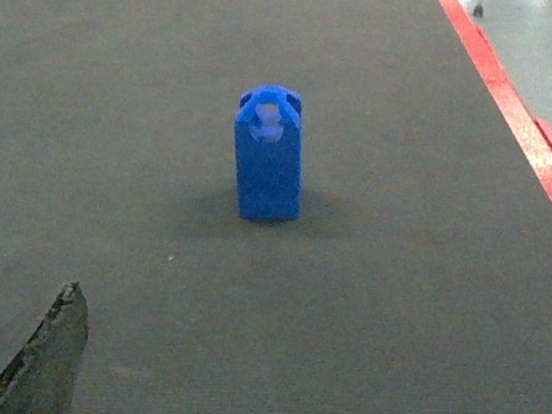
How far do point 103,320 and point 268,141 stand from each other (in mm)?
155

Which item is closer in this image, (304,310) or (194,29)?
(304,310)

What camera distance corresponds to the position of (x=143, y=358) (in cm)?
37.3

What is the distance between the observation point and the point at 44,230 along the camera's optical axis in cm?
47.2

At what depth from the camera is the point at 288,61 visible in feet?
2.446

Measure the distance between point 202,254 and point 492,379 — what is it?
0.657ft

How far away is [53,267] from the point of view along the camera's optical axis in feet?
1.434

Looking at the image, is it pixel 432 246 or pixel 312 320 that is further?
pixel 432 246

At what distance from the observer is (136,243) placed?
0.457 metres

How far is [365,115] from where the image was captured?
62.5 centimetres

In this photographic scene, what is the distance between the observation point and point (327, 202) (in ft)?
1.630

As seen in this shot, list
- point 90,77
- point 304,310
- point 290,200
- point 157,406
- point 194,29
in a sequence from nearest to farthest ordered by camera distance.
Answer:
point 157,406 < point 304,310 < point 290,200 < point 90,77 < point 194,29

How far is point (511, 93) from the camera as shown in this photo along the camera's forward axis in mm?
670

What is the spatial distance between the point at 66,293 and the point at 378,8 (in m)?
0.874

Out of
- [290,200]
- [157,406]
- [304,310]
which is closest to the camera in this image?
[157,406]

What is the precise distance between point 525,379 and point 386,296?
0.094 metres

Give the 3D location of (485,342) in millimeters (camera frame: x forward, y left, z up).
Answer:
(379, -123, -79)

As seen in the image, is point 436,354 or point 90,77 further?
point 90,77

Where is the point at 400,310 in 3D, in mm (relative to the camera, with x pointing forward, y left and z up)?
(400, -77, -64)

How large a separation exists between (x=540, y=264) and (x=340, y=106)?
0.276 metres

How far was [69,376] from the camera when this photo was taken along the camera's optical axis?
3.76 inches

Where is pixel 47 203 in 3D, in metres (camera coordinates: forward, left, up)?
(0.500, 0.177, 0.003)

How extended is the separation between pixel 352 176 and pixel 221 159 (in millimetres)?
114
